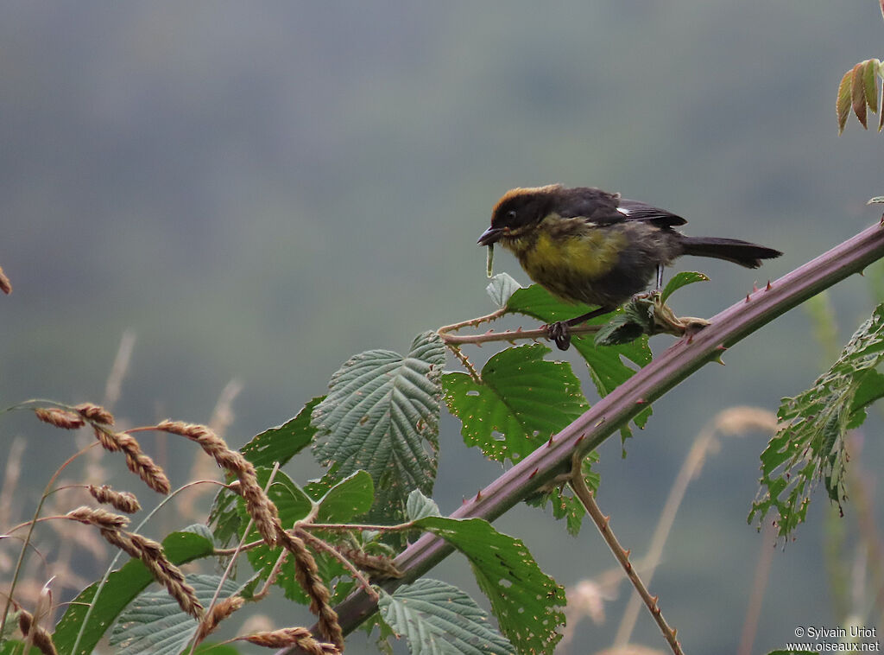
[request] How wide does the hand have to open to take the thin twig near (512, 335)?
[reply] 0.4 centimetres
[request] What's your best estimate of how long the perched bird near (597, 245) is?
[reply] 16.6 centimetres
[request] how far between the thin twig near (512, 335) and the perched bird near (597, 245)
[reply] 21.1 centimetres
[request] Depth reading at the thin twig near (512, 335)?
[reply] 58.1 centimetres
